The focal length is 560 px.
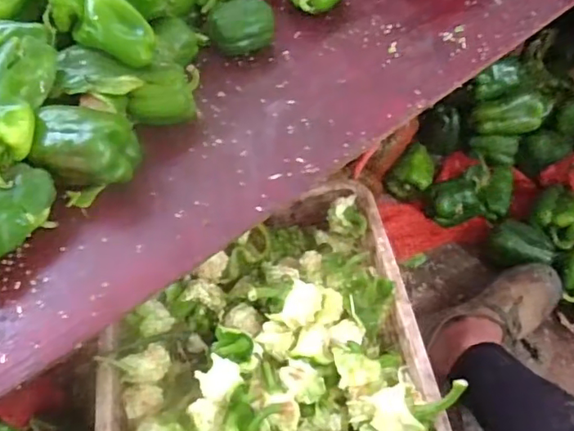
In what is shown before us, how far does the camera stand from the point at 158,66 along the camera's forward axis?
0.68 m

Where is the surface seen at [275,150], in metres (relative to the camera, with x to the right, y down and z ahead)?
(-0.015, -0.080, 0.692)

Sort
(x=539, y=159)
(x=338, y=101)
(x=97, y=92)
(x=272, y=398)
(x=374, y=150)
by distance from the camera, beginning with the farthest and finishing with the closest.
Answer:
(x=539, y=159), (x=374, y=150), (x=338, y=101), (x=97, y=92), (x=272, y=398)

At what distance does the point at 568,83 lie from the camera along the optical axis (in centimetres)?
119.0

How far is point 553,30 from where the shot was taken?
1.26 m

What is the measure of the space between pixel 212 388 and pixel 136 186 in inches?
10.09

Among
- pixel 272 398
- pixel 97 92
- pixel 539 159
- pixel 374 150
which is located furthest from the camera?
pixel 539 159

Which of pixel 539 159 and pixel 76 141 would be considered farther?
pixel 539 159

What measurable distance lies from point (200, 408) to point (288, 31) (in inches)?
21.62

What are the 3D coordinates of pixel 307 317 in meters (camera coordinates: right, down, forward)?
(0.021, 0.110, 0.608)

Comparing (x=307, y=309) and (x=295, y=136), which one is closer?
(x=307, y=309)

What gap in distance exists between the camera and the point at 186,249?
0.63m

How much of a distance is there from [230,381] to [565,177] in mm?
777

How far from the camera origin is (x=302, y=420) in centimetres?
60.9

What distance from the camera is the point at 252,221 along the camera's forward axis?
2.134 feet

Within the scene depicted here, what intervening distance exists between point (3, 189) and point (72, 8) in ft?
0.80

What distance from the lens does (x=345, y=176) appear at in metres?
1.01

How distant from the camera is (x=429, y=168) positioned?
1075 millimetres

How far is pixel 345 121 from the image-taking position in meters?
0.72

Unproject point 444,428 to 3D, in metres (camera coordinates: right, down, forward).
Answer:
(0.156, 0.212, 0.567)

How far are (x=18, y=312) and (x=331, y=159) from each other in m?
0.40

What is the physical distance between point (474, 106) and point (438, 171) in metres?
0.14
